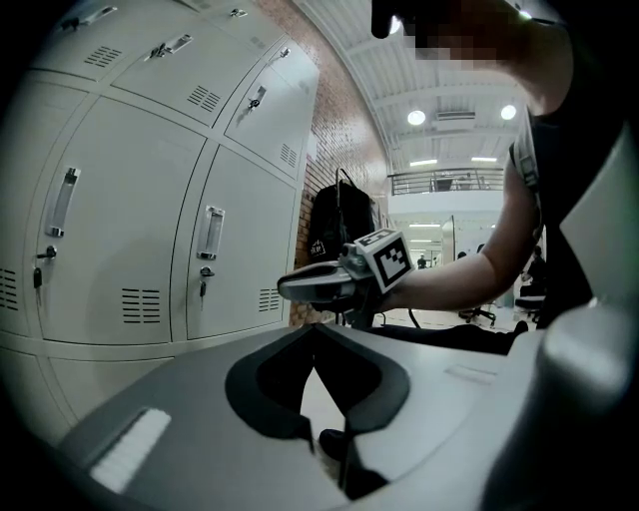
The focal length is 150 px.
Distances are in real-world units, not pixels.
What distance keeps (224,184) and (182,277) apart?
224 mm

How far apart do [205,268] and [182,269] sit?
47 mm

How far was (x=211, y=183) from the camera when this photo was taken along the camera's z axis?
0.27 metres

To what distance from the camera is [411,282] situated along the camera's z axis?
243mm

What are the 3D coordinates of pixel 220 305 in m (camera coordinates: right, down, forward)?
(-0.225, 0.116, 0.293)

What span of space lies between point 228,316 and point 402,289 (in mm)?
377

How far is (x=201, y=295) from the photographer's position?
258mm

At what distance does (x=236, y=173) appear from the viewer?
0.32 metres

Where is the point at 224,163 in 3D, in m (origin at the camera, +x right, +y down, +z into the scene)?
(-0.229, -0.218, 0.290)

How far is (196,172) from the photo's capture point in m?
0.24

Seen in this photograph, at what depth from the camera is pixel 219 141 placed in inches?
10.67

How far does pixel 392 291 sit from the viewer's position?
242 mm

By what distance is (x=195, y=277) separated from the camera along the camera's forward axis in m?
0.25

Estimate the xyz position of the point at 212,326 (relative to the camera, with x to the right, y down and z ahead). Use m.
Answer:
(-0.237, 0.159, 0.270)

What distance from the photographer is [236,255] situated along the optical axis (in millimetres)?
333
